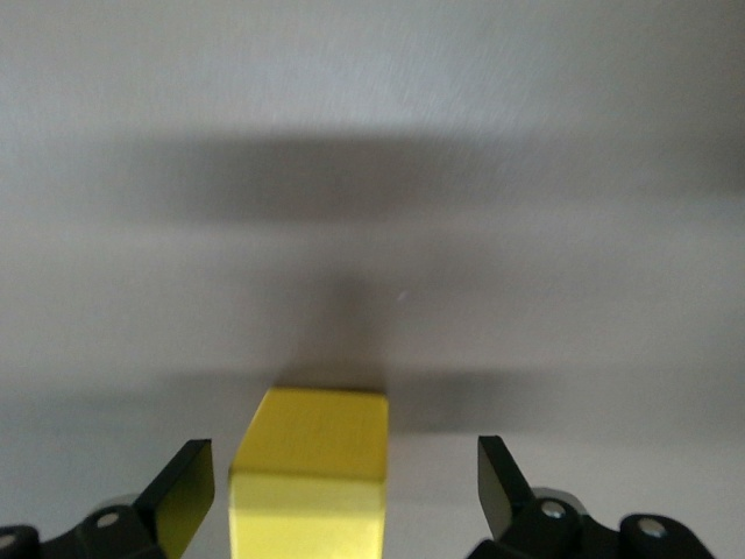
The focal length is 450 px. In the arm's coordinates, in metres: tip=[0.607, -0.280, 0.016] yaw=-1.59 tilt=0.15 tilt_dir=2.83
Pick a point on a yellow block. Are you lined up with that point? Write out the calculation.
Yellow block: pixel (309, 465)
Spot straight below the gripper: (345, 445)
Offset right in the picture ≈ -0.009 m
Offset up in the picture ≈ 0.007 m (measured parallel to the ground, though from here the point appears below the landing spot)
Picture right, in the arm's axes = (cos(yaw), sin(yaw)) = (cos(-1.59), sin(-1.59)) = (-0.019, -1.000)
Picture up, in the arm's axes = (-sin(yaw), cos(yaw)) = (1.000, -0.019)
Move = offset right × picture right + offset up × picture up = -0.009 × (-0.019, -1.000) + 0.007 × (1.000, -0.019) = (0.007, 0.009) m
Target = tip + move = (0.607, -0.280) + (0.007, 0.009) = (0.614, -0.271) m
Distance to move = √(0.007² + 0.009²) = 0.011 m
Lined up (within 0.02 m)? 0.011 < 0.02, so yes
